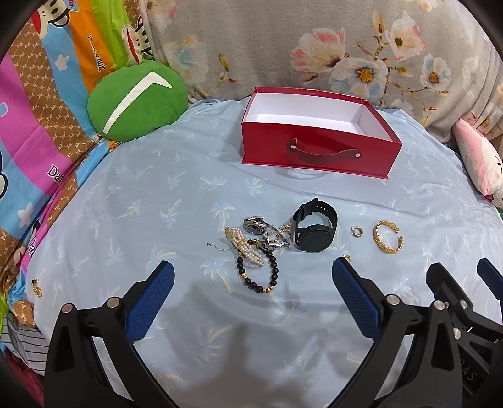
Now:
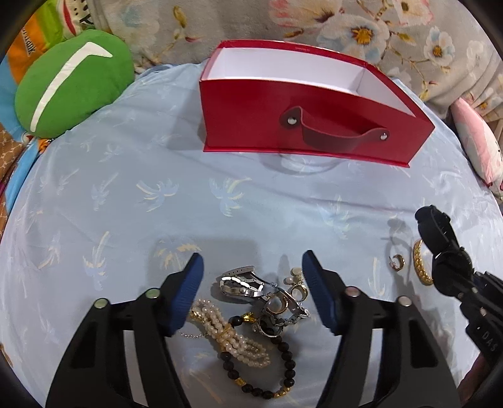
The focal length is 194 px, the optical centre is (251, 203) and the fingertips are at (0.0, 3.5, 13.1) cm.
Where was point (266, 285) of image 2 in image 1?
[268, 226]
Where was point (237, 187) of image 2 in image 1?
[259, 182]
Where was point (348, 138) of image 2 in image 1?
[324, 156]
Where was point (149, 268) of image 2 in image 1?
[205, 217]
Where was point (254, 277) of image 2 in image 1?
[262, 221]
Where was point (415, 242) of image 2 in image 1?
[377, 224]
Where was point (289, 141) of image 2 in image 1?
[293, 159]
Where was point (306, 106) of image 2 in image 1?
[301, 138]
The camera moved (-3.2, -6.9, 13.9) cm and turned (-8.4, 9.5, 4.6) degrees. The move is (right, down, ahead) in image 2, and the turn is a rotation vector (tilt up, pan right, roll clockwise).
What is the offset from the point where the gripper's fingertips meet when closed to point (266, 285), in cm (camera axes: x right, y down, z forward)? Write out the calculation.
Match in image 1: (268, 226)
Lens distortion: small
With the camera's turn undone = (268, 226) rotated by (8.4, -9.5, -4.6) degrees = (236, 197)
Parallax in y = 197 − 285 = -88 px
Pixels from centre = 197 − 203 = -6 px
Depth = (focal length × move down − pixels from centre × move ahead) ÷ parallax = (194 × (-6.9) − (-6) × 13.9) ÷ (-88) = (-1338.6 − (-83.4)) ÷ (-88) = -1255.2 ÷ (-88) = 14.3 cm
Right of the camera ≈ 1.2 cm
Down from the camera ≈ 6.5 cm
From the fingertips = (right, down, depth) − fingertips = (1.2, 6.5, 14.3) − (0.0, 3.5, 13.1) = (1.2, 3.0, 1.2) cm
Would the fingertips close on that exact spot? no
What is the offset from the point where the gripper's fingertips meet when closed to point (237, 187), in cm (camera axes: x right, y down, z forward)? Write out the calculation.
Match in image 1: (259, 182)
Lens distortion: small
With the camera's turn undone = (259, 182) rotated by (8.4, -9.5, -4.6) degrees = (223, 153)
Parallax in y = 153 − 187 = -34 px
Pixels from centre = 153 − 203 = -50 px
Depth = (focal length × move down − pixels from centre × move ahead) ÷ parallax = (194 × (-6.9) − (-50) × 13.9) ÷ (-34) = (-1338.6 − (-695)) ÷ (-34) = -643.6 ÷ (-34) = 18.9 cm
Right of the camera = (x − centre x) × depth ÷ focal length = (237 − 251) × 18.9 ÷ 194 = -1.4 cm
Down from the camera = (y − centre y) × depth ÷ focal length = (187 − 203) × 18.9 ÷ 194 = -1.6 cm
From the fingertips = (right, down, depth) − fingertips = (-1.4, -1.6, 18.9) − (0.0, 3.5, 13.1) = (-1.4, -5.1, 5.8) cm
Would the fingertips close on that exact spot? no
